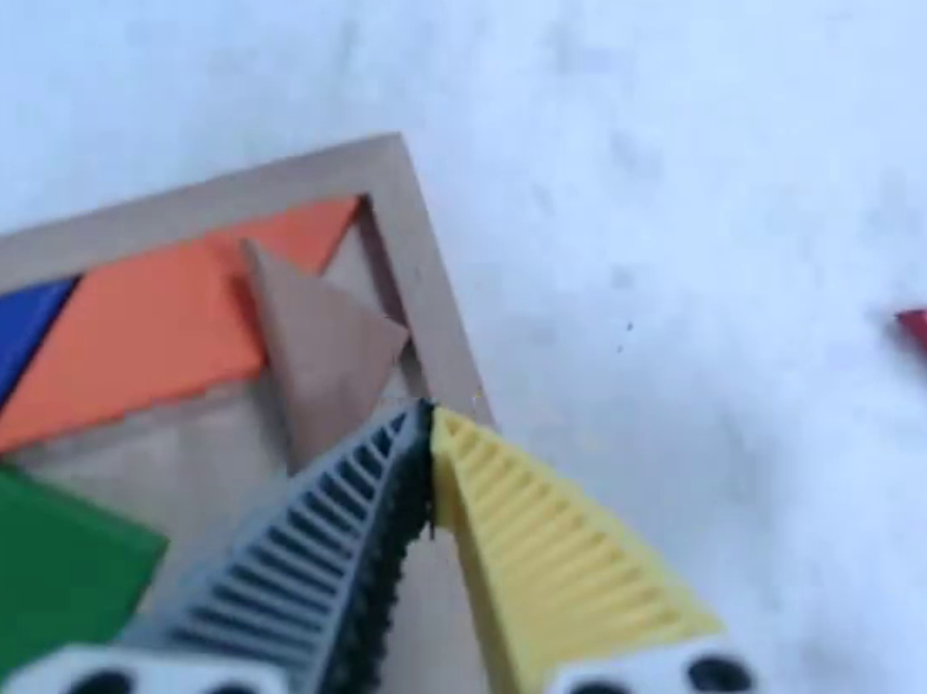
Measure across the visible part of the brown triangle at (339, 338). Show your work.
Real span ≈ 2.6 cm
Edges: (269, 354), (399, 325)
Span in the image = √((399 - 269)² + (354 - 325)²) = 133 px
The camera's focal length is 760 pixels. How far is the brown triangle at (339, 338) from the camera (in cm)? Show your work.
Depth = focal length · real span / span in the image = 760 · 2.6 / 133 = 14.9 cm
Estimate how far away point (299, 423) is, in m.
0.139
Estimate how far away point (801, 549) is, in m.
0.162
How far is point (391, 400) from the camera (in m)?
0.150
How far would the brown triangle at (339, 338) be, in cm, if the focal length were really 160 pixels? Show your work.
Depth = focal length · real span / span in the image = 160 · 2.6 / 133 = 3.1 cm
